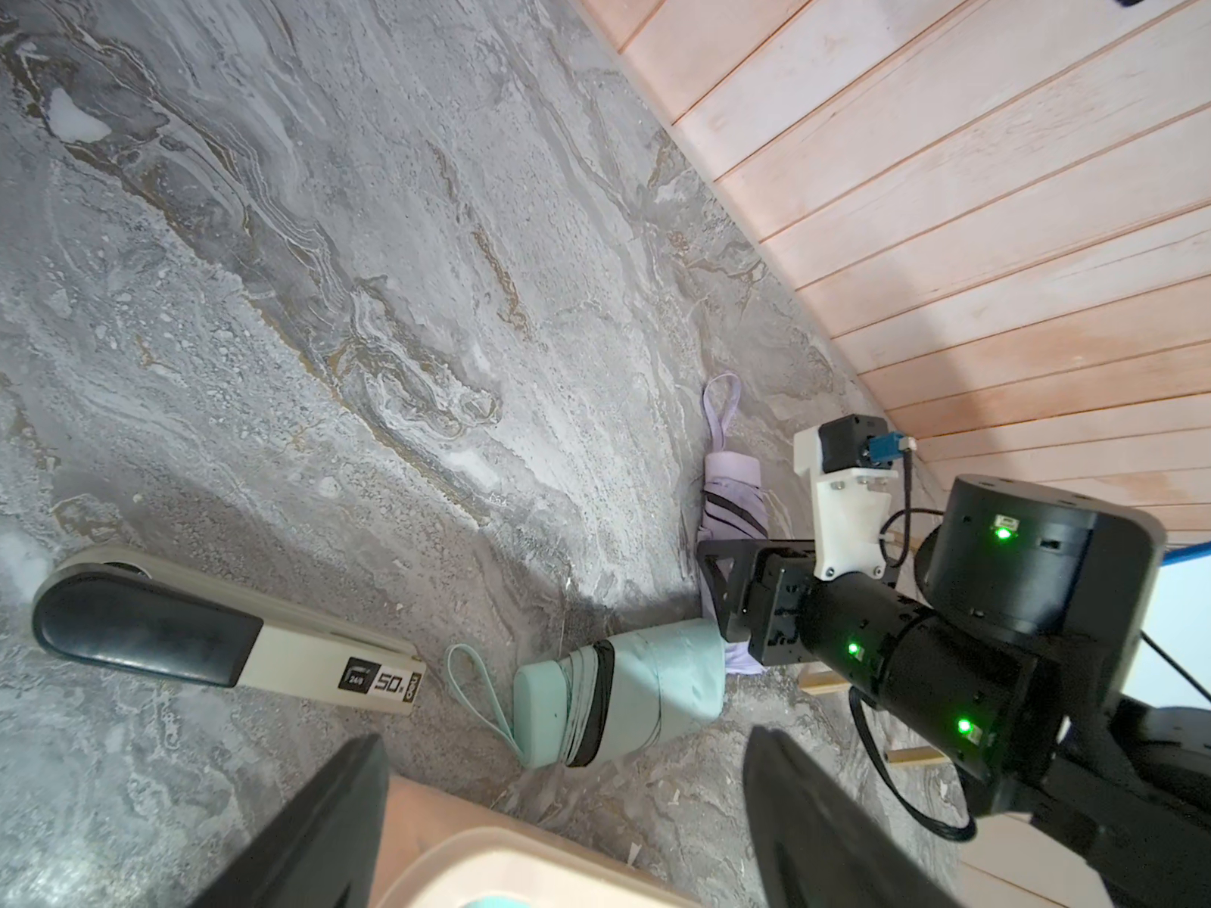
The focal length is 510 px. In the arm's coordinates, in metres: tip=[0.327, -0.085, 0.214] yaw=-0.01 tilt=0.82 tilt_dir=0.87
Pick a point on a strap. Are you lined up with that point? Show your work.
Strap: at (460, 648)
Where the gripper would land if lowered straight down: (346, 620)
Error right in the image ~ 0.065 m
Error up in the image ~ -0.021 m
Image right, in the arm's axes = (cos(yaw), sin(yaw)) = (cos(-0.01), sin(-0.01)) = (1.000, -0.010)
Image up, in the arm's axes = (-sin(yaw), cos(yaw)) = (0.010, 1.000)
Move = error right * image right + error up * image up = 0.065 * (1.000, -0.010) + (-0.021) * (0.010, 1.000) = (0.065, -0.022) m
New position = tip + move = (0.327, -0.085) + (0.065, -0.022) = (0.392, -0.107) m
Length of the move = sqrt(0.065**2 + (-0.022)**2) = 0.069 m
Lined up (within 0.02 m)? 0.069 >= 0.02, so no
